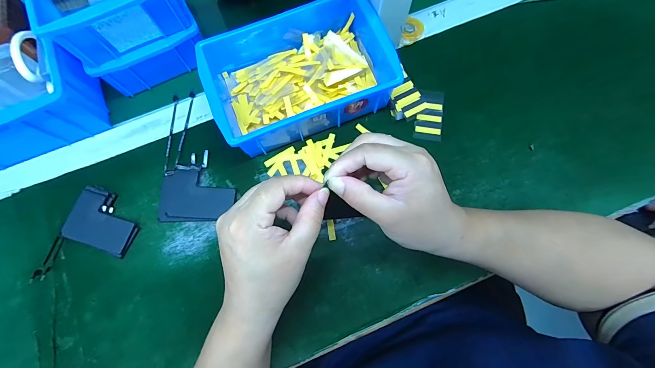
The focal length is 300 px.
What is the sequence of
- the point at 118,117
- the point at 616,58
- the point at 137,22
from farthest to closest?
the point at 616,58
the point at 118,117
the point at 137,22

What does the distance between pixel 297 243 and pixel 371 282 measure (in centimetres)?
14.1

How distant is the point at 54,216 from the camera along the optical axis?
0.34 m

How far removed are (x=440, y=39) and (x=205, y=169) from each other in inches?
13.74

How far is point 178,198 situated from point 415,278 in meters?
0.28

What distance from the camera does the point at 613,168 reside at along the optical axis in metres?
0.34

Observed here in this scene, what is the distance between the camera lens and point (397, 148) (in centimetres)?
21.7

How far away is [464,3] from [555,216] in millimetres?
316

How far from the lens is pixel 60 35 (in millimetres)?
280

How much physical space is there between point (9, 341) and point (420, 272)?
16.96 inches

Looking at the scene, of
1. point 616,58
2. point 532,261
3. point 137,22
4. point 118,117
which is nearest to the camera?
point 532,261

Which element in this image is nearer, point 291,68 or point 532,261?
point 532,261

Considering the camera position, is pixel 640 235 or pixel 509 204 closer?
pixel 640 235

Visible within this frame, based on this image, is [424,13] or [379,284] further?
[424,13]

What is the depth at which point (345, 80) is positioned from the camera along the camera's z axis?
35.5 cm

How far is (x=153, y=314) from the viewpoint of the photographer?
313mm

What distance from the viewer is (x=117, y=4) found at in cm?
28.5

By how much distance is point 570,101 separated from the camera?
37.1 cm

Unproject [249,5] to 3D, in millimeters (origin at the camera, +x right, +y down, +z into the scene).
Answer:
(-124, -284, 470)

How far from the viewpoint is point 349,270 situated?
1.048ft

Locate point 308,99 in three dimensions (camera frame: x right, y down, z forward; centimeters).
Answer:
(-2.2, -10.1, 35.2)

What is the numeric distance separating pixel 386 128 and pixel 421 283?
18.2 cm

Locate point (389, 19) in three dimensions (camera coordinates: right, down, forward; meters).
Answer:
(0.068, -0.183, 0.328)
